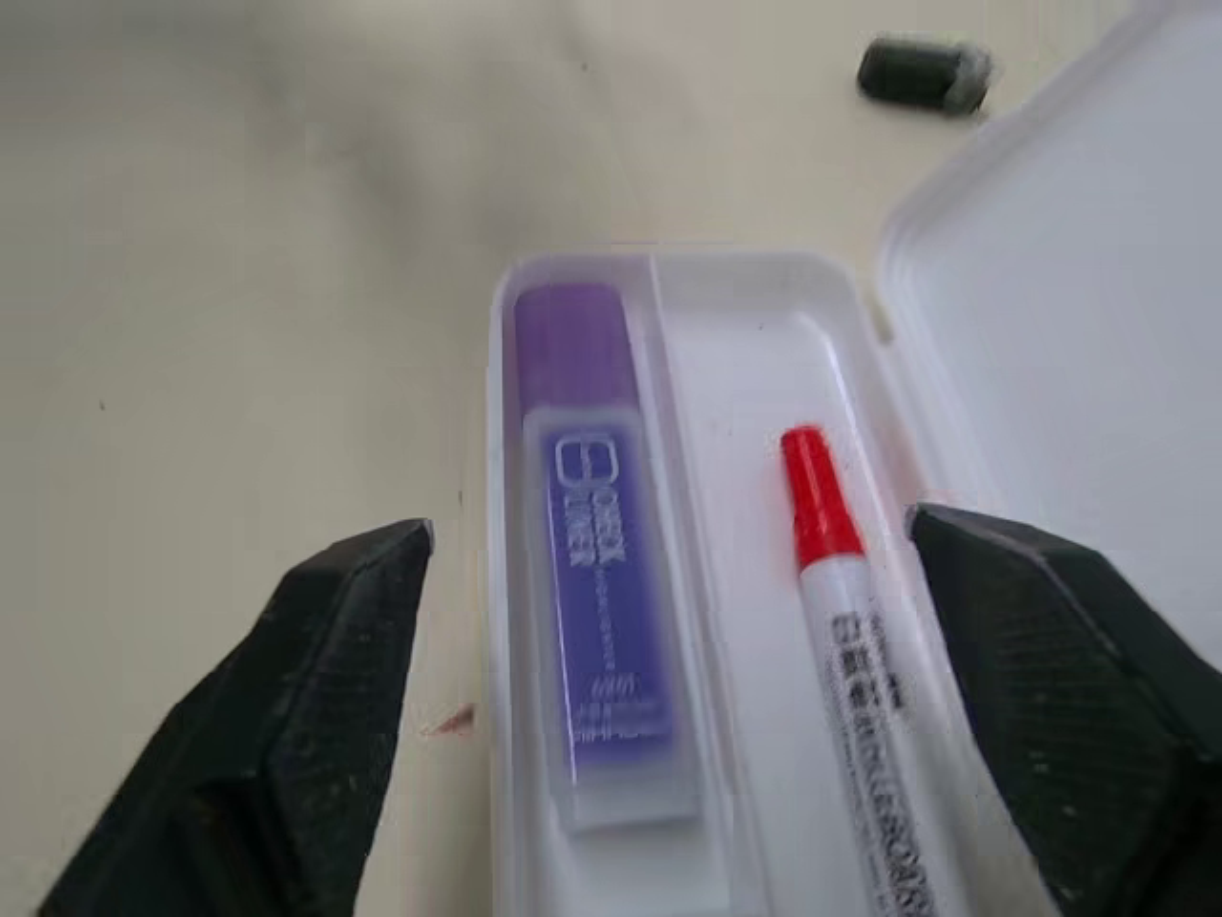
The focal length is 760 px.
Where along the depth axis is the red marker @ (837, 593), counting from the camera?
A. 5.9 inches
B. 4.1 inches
A
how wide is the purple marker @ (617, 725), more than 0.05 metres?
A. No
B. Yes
A
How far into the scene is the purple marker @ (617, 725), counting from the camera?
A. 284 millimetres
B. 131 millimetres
B
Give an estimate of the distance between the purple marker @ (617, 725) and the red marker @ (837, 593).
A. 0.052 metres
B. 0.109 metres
A
